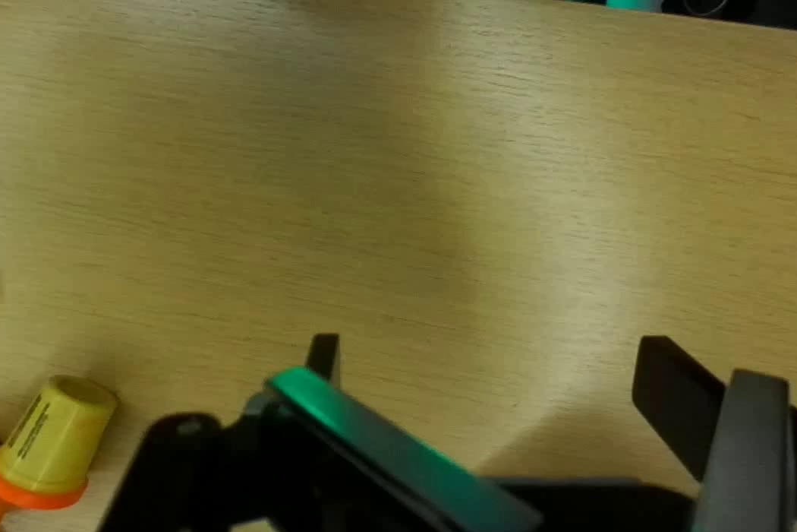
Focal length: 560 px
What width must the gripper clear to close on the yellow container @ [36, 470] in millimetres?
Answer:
~41mm
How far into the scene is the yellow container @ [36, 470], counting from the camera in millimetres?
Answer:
~278mm
